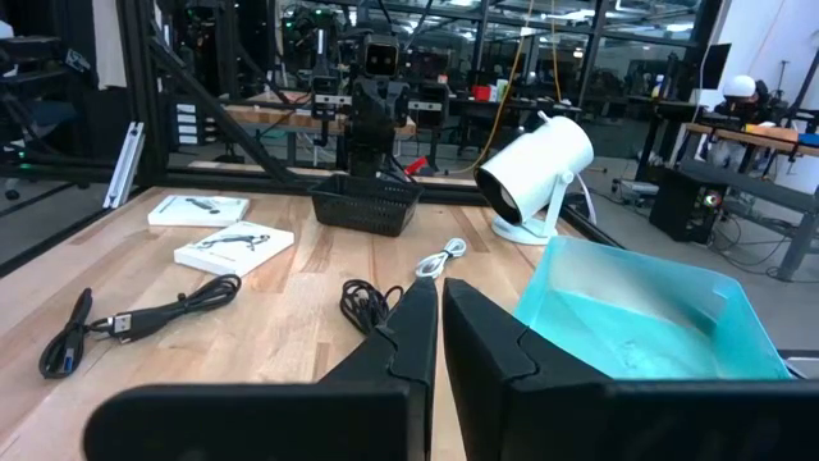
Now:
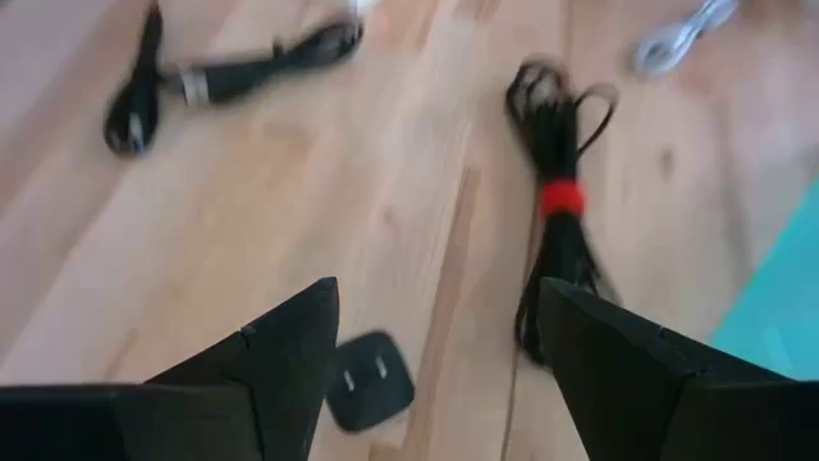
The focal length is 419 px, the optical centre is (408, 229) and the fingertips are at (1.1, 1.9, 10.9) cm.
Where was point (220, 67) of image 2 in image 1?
[140, 311]
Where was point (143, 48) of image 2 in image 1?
[76, 314]
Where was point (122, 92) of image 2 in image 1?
[60, 337]
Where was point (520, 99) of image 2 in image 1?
[348, 301]
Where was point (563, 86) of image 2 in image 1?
[374, 289]
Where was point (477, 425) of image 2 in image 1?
out of view
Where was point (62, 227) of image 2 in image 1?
out of view
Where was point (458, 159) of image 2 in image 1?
[312, 340]
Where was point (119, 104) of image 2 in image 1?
[57, 343]
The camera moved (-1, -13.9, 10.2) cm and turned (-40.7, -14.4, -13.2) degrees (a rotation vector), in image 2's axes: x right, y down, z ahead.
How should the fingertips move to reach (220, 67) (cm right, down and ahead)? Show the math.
Match in image 1: (140, 311)
Lens distortion: small
With the camera's turn undone = (140, 311) rotated by (40.7, 14.4, 13.2) degrees = (266, -58)
Disparity in y = -58 - 67 = -125 px
Pixels from centre = -58 - 229 = -287 px
Depth = (focal length * move down - pixels from centre * move ahead) / disparity = (419 * (-13.9) - (-287) * 10.2) / (-125) = (-5824.1 - (-2927.4)) / (-125) = -2896.7 / (-125) = 23.2 cm
Right of the camera ~ -10.5 cm
Down from the camera ~ -9.0 cm
Offset = (right, down, depth) - fingertips = (-10.5, -9.0, 23.2) - (1.1, 1.9, 10.9) = (-11.6, -10.9, 12.3) cm
Between the fingers? no
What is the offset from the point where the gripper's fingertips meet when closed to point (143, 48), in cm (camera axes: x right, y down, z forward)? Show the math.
Match in image 1: (76, 314)
Lens distortion: small
With the camera's turn undone = (76, 314) rotated by (40.7, 14.4, 13.2) degrees = (208, -67)
Disparity in y = -67 - 48 = -115 px
Pixels from centre = -67 - 229 = -296 px
Depth = (focal length * move down - pixels from centre * move ahead) / disparity = (419 * (-13.9) - (-296) * 10.2) / (-115) = (-5824.1 - (-3019.2)) / (-115) = -2804.9 / (-115) = 24.4 cm
Right of the camera ~ -15.7 cm
Down from the camera ~ -10.7 cm
Offset = (right, down, depth) - fingertips = (-15.7, -10.7, 24.4) - (1.1, 1.9, 10.9) = (-16.8, -12.6, 13.5) cm
Between the fingers? no
